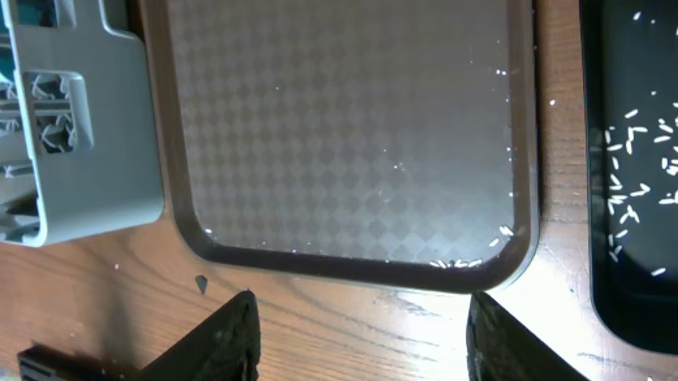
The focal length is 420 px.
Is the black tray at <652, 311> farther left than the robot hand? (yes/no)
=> No
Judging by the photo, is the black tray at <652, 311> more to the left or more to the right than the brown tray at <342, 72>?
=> Right
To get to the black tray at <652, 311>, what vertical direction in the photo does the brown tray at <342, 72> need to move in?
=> Down
